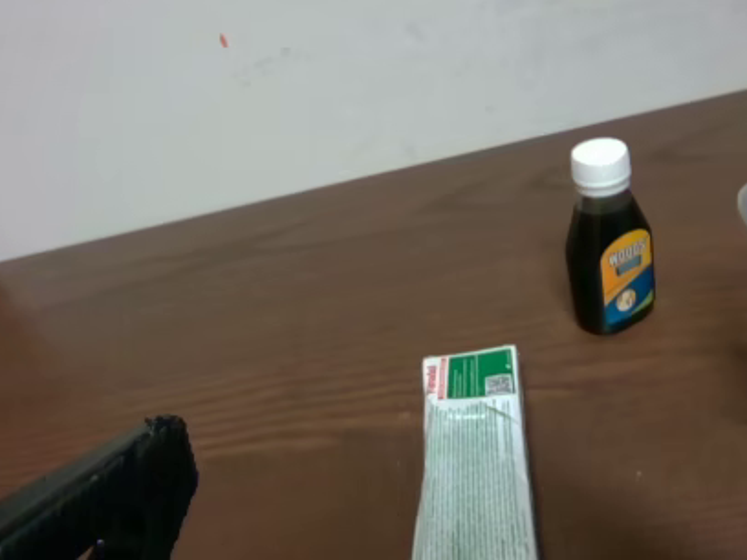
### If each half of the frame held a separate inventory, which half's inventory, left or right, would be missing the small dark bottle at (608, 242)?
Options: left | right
left

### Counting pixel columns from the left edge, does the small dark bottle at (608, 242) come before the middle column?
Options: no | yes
no

